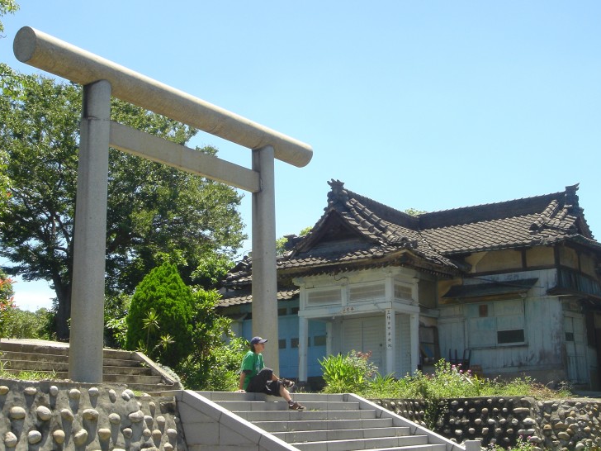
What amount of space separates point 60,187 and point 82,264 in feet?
73.5

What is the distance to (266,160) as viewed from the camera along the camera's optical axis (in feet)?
49.4

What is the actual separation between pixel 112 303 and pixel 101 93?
18573 mm

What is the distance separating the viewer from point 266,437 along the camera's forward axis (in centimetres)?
1019

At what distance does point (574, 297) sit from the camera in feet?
76.2

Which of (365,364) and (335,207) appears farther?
(335,207)

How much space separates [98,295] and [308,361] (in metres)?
14.8

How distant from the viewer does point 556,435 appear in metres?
16.3

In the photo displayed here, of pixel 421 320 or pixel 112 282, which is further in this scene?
pixel 112 282

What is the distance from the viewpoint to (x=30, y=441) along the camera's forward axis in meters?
8.78

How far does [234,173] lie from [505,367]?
12322 millimetres

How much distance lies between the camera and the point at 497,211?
2636 centimetres

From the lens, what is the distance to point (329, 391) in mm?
16819

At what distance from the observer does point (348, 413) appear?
13.8 meters

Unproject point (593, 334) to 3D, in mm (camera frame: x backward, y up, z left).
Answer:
(-24764, -3556, -9613)

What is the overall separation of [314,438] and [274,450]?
2.00m

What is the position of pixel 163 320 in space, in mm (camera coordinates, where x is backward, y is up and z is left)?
(-16510, -2043, 2952)

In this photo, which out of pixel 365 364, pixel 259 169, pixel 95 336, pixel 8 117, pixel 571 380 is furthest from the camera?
pixel 8 117

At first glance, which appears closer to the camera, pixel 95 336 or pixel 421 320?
pixel 95 336

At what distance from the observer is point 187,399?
1111cm

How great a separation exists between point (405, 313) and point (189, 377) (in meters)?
8.40

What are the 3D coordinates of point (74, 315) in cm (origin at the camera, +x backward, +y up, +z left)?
(-1113, -130, 328)

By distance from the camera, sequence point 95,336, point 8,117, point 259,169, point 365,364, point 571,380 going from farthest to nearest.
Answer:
point 8,117 → point 571,380 → point 365,364 → point 259,169 → point 95,336
